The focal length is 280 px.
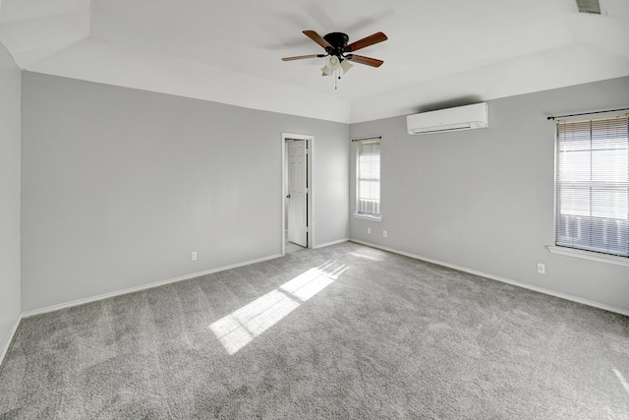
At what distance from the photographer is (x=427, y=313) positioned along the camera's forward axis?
2.98m

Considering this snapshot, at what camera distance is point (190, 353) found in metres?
2.29

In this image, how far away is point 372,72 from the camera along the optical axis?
12.8 feet

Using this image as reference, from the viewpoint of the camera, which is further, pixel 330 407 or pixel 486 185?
pixel 486 185

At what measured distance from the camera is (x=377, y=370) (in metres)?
2.10

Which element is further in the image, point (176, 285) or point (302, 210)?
point (302, 210)

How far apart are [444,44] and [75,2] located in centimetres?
349

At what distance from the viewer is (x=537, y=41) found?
296cm

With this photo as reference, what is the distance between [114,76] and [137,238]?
6.20 ft

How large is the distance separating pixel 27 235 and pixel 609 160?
6.09 metres

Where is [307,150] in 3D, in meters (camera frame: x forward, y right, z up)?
(5.35, -0.14, 1.12)

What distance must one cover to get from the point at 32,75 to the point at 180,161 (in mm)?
1549

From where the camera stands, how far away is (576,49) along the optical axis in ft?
9.65

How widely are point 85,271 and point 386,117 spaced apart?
16.3 ft

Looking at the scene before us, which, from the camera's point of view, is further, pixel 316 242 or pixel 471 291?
pixel 316 242

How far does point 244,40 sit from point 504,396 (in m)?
3.83

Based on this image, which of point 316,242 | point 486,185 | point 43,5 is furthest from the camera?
point 316,242

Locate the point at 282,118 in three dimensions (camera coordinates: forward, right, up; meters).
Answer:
(4.76, -0.54, 1.54)

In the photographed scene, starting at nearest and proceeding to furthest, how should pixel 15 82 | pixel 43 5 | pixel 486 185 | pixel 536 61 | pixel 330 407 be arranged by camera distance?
pixel 330 407
pixel 43 5
pixel 15 82
pixel 536 61
pixel 486 185

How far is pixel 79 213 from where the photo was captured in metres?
3.09

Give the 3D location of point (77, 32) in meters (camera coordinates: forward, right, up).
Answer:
(2.75, -2.32, 1.73)

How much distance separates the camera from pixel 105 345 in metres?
2.39

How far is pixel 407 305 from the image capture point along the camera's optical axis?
3.16m
